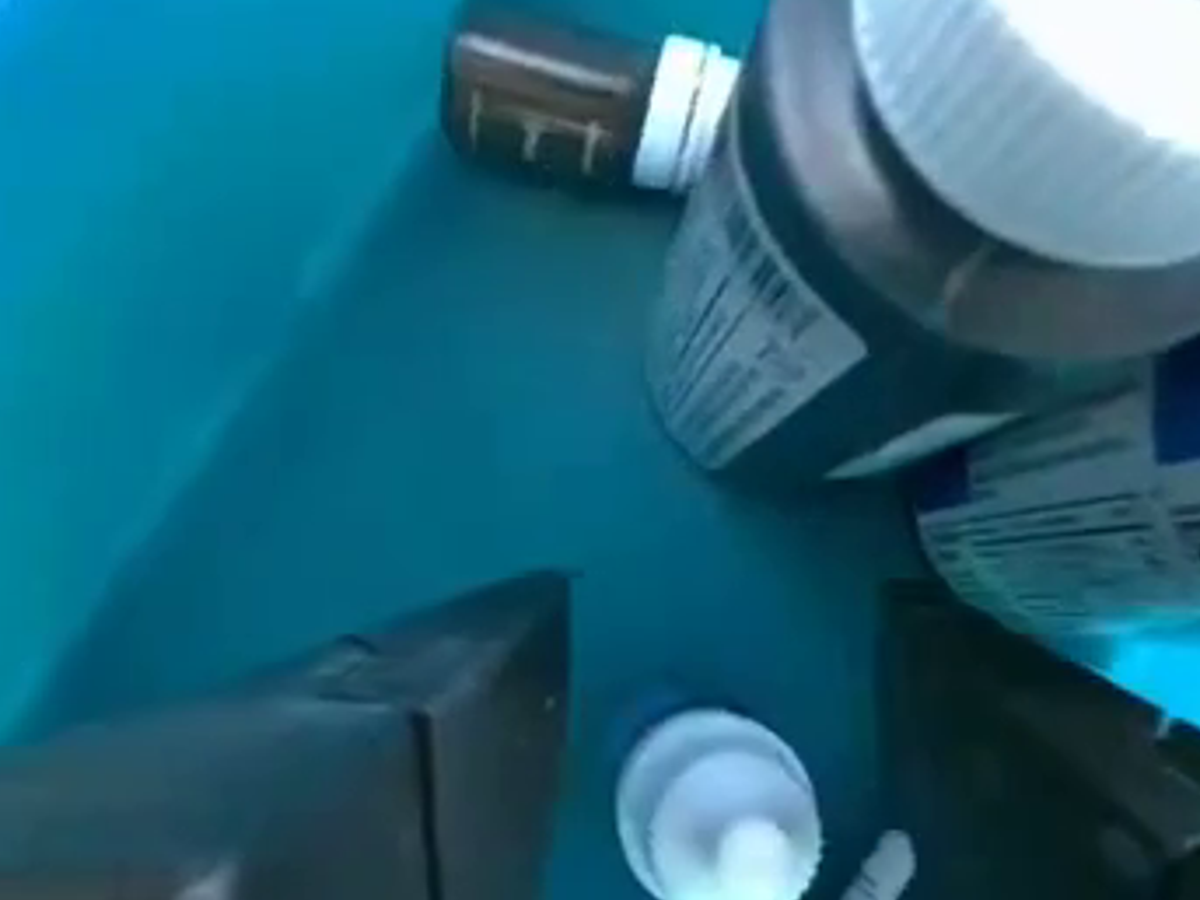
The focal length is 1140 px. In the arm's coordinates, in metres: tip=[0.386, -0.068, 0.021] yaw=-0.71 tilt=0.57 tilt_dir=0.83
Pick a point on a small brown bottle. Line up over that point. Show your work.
Small brown bottle: pixel (575, 103)
Going straight down, the gripper lands at: (715, 627)
Gap right in the picture ≈ -0.017 m
Gap up in the picture ≈ 0.057 m
Picture right, in the arm's axes = (cos(yaw), sin(yaw)) = (cos(-0.71), sin(-0.71)) = (0.758, -0.652)
Picture up, in the arm's axes = (-sin(yaw), cos(yaw)) = (0.652, 0.758)
Move = gap right · picture right + gap up · picture up = -0.017 · (0.758, -0.652) + 0.057 · (0.652, 0.758) = (0.024, 0.054) m
Goal = tip + move = (0.386, -0.068) + (0.024, 0.054) = (0.410, -0.014) m
Length of the move = √(0.024² + 0.054²) = 0.059 m
Lined up before moving (within 0.02 m)? 0.059 ≥ 0.02, so no
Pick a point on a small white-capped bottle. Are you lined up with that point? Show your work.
Small white-capped bottle: pixel (715, 817)
Going straight down, the gripper lands at: (715, 627)
Gap right in the picture ≈ -0.003 m
Gap up in the picture ≈ -0.017 m
Picture right, in the arm's axes = (cos(yaw), sin(yaw)) = (cos(-0.71), sin(-0.71)) = (0.758, -0.652)
Picture up, in the arm's axes = (-sin(yaw), cos(yaw)) = (0.652, 0.758)
Move = gap right · picture right + gap up · picture up = -0.003 · (0.758, -0.652) + (-0.017) · (0.652, 0.758) = (-0.013, -0.011) m
Goal = tip + move = (0.386, -0.068) + (-0.013, -0.011) = (0.373, -0.079) m
Length of the move = √((-0.013)² + (-0.011)²) = 0.017 m
Lined up (within 0.02 m)? 0.017 < 0.02, so yes
